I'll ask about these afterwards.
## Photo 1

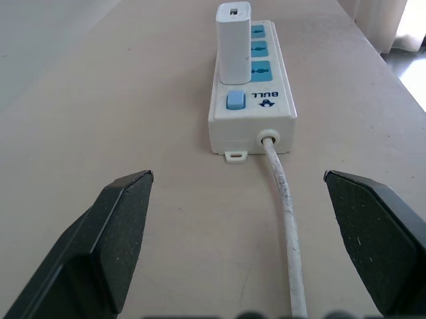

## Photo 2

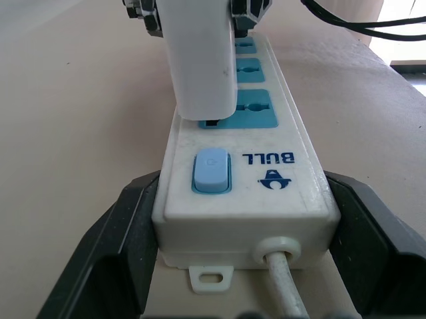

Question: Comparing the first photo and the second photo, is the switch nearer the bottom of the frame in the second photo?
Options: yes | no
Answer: yes

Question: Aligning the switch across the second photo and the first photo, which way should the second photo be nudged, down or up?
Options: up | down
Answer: up

